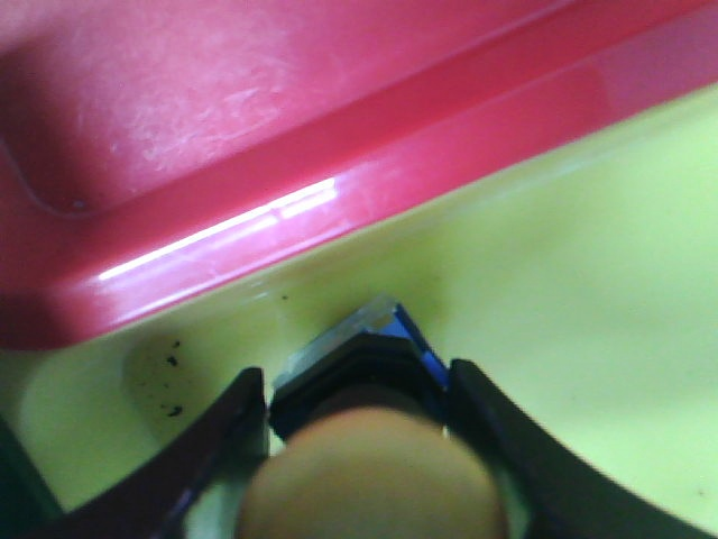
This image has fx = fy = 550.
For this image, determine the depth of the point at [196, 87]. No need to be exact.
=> 131 millimeters
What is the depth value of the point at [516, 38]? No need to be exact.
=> 122 millimeters
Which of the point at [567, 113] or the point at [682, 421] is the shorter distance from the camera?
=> the point at [567, 113]
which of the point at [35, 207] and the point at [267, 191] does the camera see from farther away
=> the point at [35, 207]
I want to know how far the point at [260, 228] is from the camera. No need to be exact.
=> 111 millimeters
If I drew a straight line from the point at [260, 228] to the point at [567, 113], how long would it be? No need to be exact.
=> 63 millimeters
